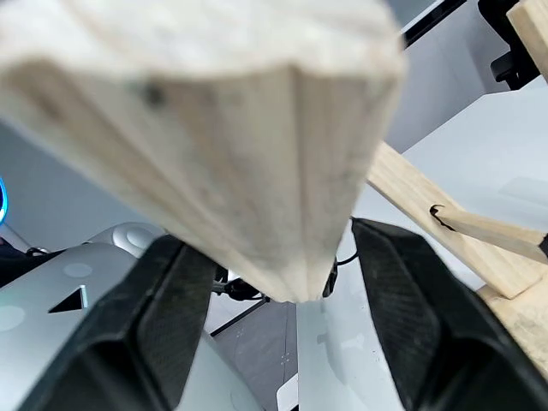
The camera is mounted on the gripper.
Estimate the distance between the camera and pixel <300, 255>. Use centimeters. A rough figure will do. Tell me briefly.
8 cm, roughly.

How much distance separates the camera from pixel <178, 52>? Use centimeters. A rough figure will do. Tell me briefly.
I'd say 4 cm.

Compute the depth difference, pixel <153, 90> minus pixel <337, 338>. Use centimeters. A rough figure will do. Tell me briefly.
Just about -34 cm.

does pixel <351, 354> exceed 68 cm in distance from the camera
no

